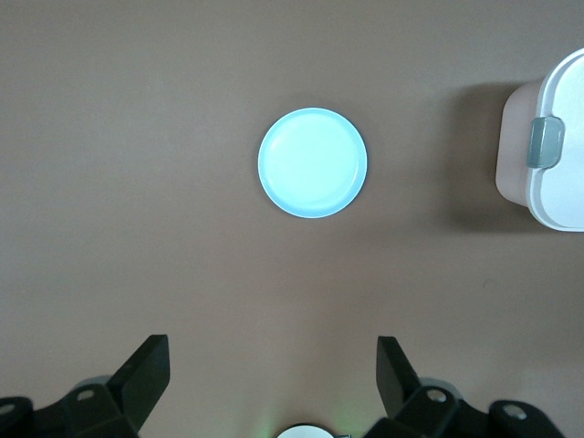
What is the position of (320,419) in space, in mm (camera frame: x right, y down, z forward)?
(53, 406, 726)

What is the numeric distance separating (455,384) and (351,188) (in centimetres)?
45.5

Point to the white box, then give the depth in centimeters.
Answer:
(560, 196), 46.8 centimeters

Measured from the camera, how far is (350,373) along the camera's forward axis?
0.703 m

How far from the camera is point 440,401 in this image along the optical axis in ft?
0.336

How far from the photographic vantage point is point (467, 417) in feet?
0.335

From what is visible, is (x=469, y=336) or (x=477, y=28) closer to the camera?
(x=477, y=28)

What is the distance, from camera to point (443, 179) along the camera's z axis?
2.038ft

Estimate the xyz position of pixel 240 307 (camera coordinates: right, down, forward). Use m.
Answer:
(-0.104, 0.161, 0.678)

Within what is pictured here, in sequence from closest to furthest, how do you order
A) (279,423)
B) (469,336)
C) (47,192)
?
(47,192) → (469,336) → (279,423)

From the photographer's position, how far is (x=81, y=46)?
587 mm

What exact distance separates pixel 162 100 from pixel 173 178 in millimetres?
133

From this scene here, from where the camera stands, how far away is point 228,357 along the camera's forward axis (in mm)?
700

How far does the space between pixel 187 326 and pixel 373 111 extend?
527 millimetres

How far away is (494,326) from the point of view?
2.222 feet

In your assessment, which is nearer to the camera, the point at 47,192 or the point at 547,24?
the point at 547,24

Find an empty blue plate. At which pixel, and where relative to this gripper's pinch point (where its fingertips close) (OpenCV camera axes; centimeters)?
(314, 161), offset (4.4, -16.8, 45.0)

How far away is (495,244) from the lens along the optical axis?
64.3 centimetres

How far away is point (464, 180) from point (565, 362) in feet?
1.399
